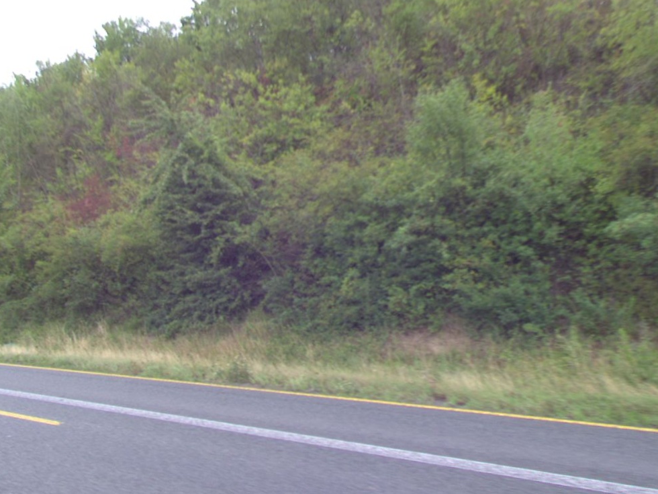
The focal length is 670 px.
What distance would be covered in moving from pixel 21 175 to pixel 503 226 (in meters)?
27.0

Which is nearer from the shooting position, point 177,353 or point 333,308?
point 333,308

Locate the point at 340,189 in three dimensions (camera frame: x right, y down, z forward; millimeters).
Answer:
(217, -1251, 15265)

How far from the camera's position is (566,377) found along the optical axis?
9966 mm

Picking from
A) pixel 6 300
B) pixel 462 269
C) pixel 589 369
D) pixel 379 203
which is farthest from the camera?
pixel 6 300

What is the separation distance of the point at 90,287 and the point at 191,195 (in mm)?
5534

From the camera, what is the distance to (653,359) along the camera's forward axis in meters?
10.00

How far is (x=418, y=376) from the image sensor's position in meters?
10.5

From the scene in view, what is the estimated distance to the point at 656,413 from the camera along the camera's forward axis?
8.21 m

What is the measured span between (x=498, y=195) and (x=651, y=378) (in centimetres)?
465

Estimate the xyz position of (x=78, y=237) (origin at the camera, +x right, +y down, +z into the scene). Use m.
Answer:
(-7.88, -0.31, 20.54)

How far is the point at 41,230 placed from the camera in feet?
76.4

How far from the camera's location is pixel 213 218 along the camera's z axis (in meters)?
17.1

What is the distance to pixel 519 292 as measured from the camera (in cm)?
1235

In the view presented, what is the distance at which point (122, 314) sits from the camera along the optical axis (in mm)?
19747

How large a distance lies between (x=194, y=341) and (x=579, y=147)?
9714 millimetres

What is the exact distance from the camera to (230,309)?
55.8 feet

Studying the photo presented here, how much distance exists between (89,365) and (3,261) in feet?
38.9

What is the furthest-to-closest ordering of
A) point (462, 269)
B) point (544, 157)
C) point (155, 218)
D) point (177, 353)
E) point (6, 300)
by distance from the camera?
1. point (6, 300)
2. point (155, 218)
3. point (177, 353)
4. point (544, 157)
5. point (462, 269)

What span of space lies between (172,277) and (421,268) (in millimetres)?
7242

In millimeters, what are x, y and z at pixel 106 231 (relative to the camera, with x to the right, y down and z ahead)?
(-6965, -483, 20550)

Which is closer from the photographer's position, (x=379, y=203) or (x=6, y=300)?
(x=379, y=203)
